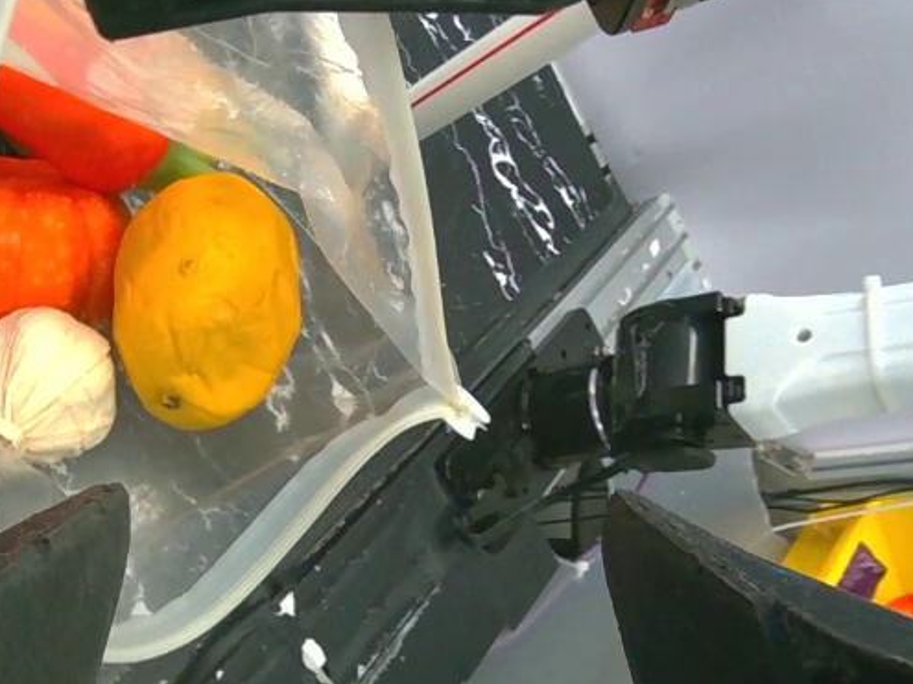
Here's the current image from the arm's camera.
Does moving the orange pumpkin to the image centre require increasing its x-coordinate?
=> yes
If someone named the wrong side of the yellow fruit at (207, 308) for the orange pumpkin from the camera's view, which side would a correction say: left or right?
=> left
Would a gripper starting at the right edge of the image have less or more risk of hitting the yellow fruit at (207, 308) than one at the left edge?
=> less
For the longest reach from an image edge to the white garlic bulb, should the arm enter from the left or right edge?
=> right
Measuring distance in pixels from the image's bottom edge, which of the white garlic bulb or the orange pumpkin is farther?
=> the orange pumpkin
